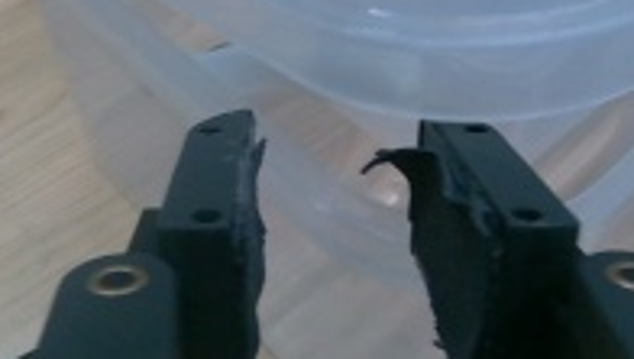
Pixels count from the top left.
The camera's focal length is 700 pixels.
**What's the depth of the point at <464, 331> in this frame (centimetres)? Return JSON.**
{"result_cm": 8.9}

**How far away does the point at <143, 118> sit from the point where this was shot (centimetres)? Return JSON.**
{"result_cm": 21.4}

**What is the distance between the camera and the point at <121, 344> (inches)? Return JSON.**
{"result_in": 2.6}

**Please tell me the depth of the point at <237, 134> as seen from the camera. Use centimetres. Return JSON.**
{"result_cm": 10.7}

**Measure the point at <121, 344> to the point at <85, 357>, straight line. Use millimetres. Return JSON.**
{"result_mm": 3}

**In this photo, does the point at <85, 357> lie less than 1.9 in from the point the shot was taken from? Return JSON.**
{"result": false}

